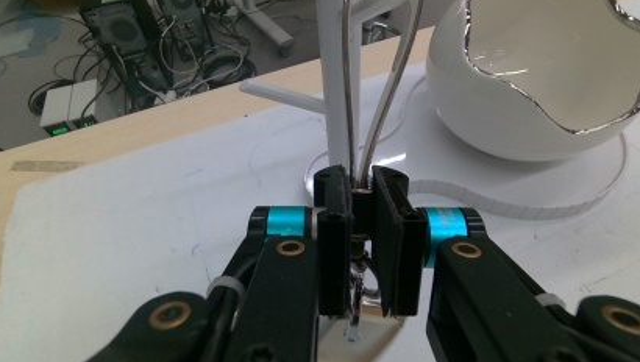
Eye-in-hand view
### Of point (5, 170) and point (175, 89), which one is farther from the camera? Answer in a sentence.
Checking point (175, 89) against point (5, 170), the farther from the camera turns out to be point (175, 89).

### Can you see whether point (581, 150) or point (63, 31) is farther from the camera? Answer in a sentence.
Comparing point (63, 31) and point (581, 150), the more distant object is point (63, 31).

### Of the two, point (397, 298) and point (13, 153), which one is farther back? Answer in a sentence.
Between point (397, 298) and point (13, 153), the one lying at greater depth is point (13, 153).

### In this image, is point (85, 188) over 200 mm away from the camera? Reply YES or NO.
YES

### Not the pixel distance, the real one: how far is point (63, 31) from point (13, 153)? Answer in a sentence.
As the crow flies, point (63, 31) to point (13, 153) is 1871 mm.

